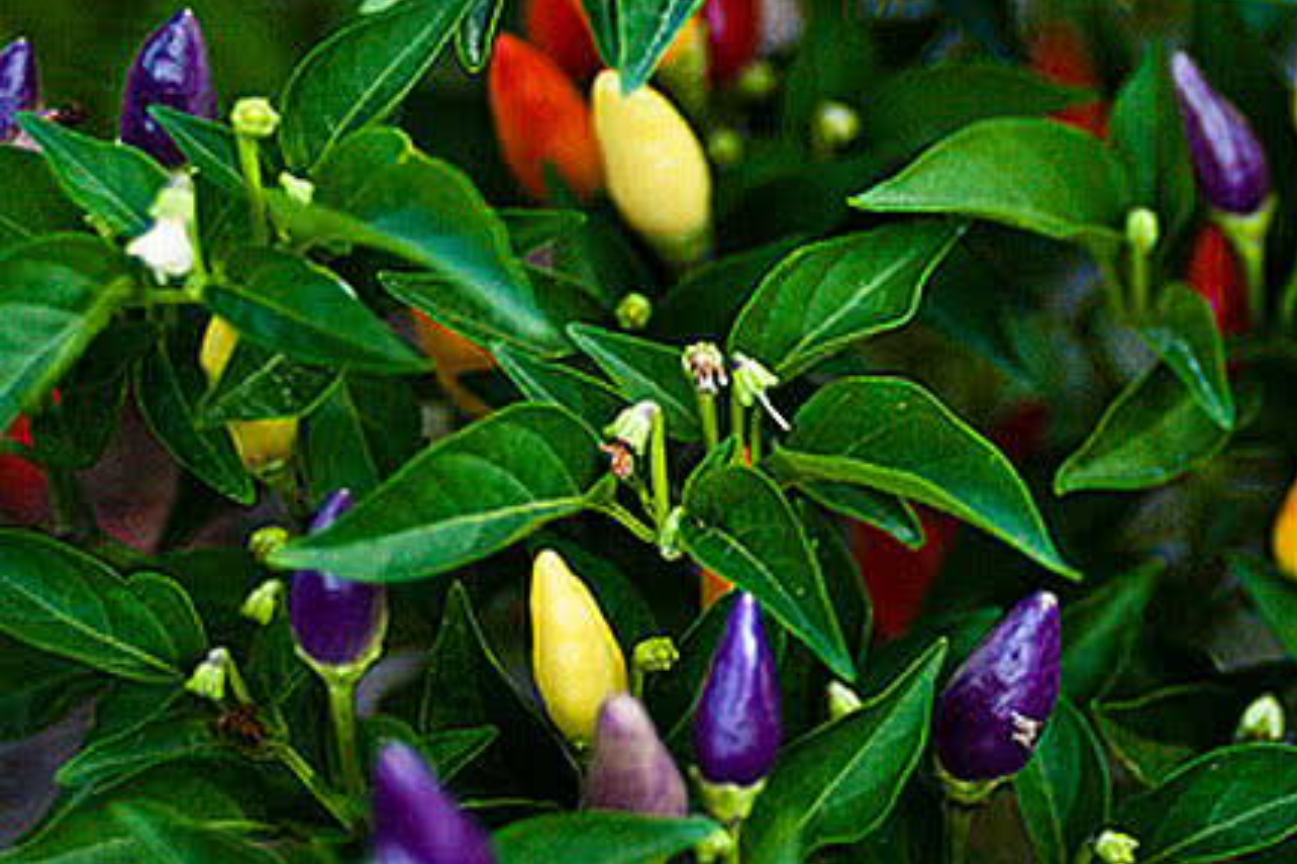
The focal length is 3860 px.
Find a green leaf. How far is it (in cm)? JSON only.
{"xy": [459, 498], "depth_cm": 42.9}
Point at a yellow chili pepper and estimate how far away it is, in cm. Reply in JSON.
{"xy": [571, 650], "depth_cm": 44.2}
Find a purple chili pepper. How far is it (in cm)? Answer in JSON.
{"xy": [737, 704], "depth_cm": 42.2}
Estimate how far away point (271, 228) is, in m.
0.446
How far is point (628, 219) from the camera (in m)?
0.525
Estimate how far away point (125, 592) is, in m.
0.459
